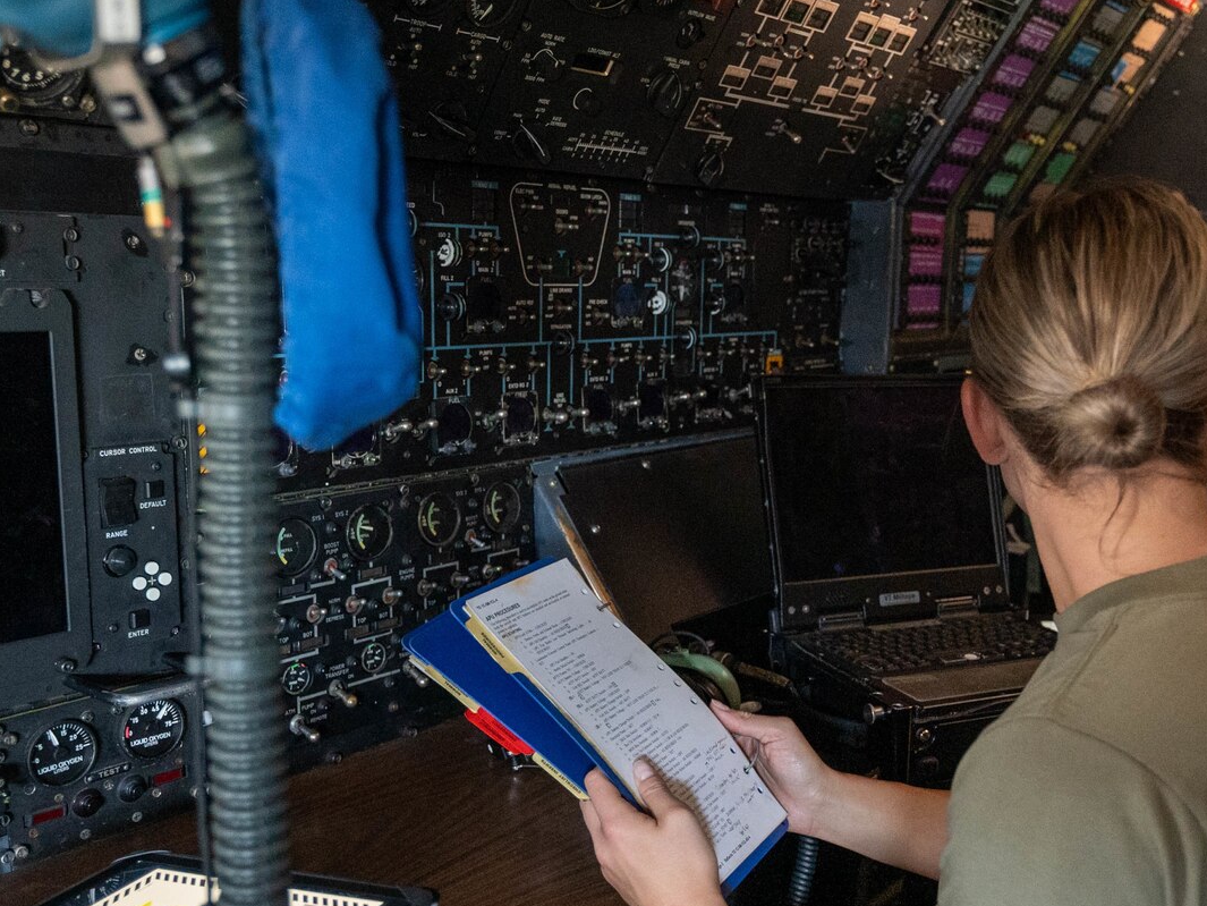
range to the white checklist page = 1.17 m.
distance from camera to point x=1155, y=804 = 0.78 m.
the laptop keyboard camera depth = 1.58 m.
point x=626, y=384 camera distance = 1.68 m.
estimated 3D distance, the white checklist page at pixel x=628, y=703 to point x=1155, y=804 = 0.50 m.
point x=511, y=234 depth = 1.52 m.
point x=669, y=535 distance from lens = 1.67 m.
